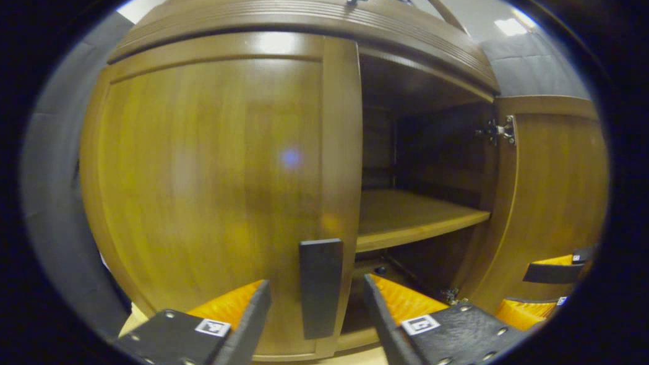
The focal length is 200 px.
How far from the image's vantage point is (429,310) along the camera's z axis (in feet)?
0.241

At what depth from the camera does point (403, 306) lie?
85 mm

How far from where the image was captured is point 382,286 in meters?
0.115

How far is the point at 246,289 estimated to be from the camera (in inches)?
4.60

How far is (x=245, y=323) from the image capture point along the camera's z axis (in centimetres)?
7.6

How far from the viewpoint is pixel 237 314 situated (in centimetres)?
8.1

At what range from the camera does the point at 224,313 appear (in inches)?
3.10

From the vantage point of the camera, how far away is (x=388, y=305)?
8.9 cm
